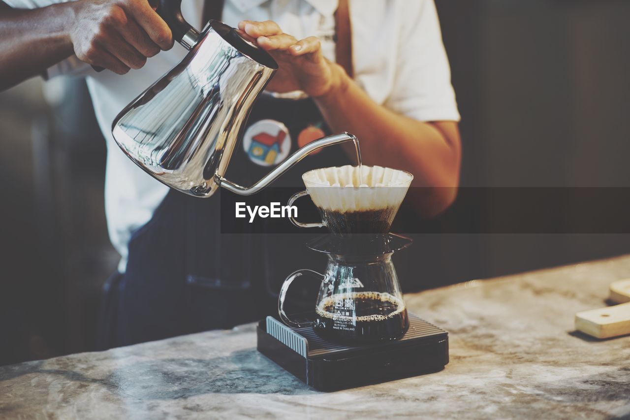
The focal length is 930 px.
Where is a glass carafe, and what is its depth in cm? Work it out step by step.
Pixel: (356, 289)
Opposite edges: (338, 339), (373, 235)
Span in pixels = √((373 - 338)² + (339 - 235)²) = 110 px
Physical span ≈ 12.0 cm
Distance = focal length × physical span / span in pixels = 930 × 12.0 / 110 = 101.5 cm
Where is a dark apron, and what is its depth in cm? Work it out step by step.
Pixel: (206, 256)
Opposite edges: (108, 347), (328, 128)
Span in pixels = √((328 - 108)² + (347 - 128)²) = 310 px
Physical span ≈ 45.0 cm
Distance = focal length × physical span / span in pixels = 930 × 45.0 / 310 = 135.0 cm
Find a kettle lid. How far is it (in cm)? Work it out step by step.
Pixel: (241, 44)
Opposite edges: (208, 22), (277, 67)
Span in pixels = √((277 - 208)² + (67 - 22)²) = 82 px
Physical span ≈ 8.6 cm
Distance = focal length × physical span / span in pixels = 930 × 8.6 / 82 = 97.5 cm
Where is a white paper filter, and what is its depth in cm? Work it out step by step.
Pixel: (356, 192)
Opposite edges: (307, 188), (407, 187)
Span in pixels = √((407 - 307)² + (188 - 187)²) = 100 px
Physical span ≈ 10.8 cm
Distance = focal length × physical span / span in pixels = 930 × 10.8 / 100 = 100.4 cm
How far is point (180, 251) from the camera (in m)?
1.346
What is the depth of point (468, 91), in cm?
166.8
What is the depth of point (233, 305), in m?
1.351
